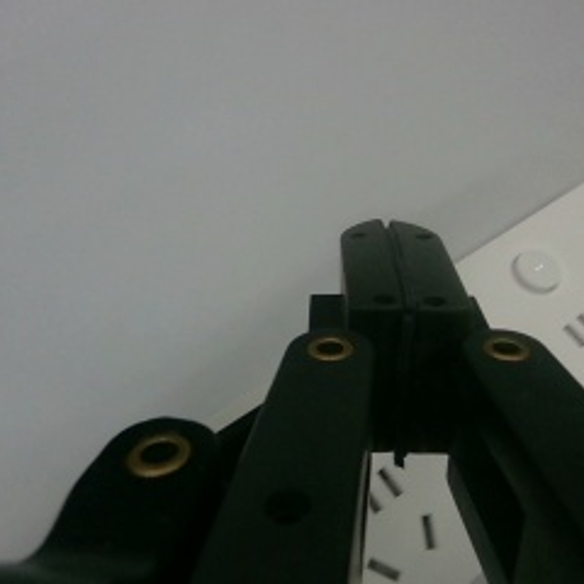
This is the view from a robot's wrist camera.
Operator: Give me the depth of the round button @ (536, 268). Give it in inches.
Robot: It's roughly 6.5 inches from the lens.
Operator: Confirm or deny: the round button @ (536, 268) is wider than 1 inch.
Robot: No
